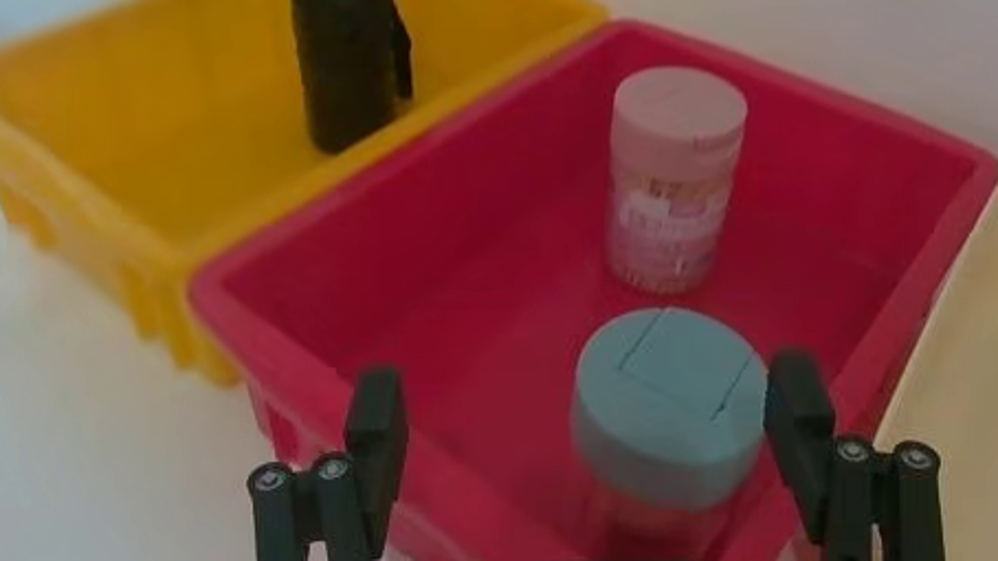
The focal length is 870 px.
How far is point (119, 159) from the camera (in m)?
0.40
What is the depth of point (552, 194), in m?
0.40
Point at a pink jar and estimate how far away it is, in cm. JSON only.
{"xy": [675, 126], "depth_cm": 30.8}
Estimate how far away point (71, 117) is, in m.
0.38
